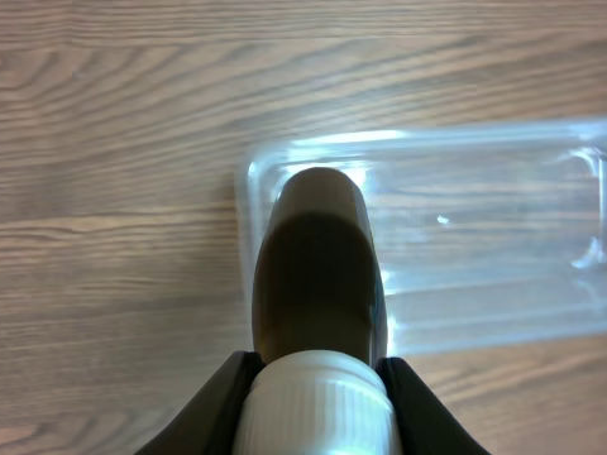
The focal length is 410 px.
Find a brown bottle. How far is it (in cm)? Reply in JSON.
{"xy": [319, 297], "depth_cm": 10.1}
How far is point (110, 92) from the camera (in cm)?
30.4
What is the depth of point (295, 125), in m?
0.32
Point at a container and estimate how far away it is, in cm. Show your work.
Pixel: (546, 225)
Edges: (476, 125), (489, 344)
Size in pixels = √((489 - 476)² + (344 - 125)²) = 219 px
Real size ≈ 19.0 cm
Depth = focal length × real size / size in pixels = 410 × 19.0 / 219 = 35.6 cm
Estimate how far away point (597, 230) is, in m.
0.36
